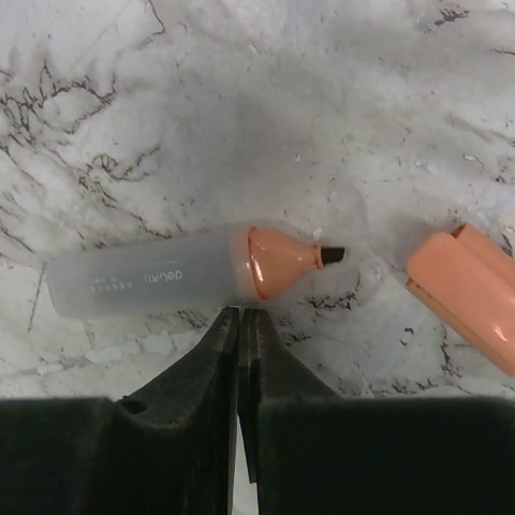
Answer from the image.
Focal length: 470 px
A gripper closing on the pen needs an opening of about 2.6 cm.
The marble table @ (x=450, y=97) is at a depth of 12.2 cm.
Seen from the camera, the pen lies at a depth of 15.0 cm.
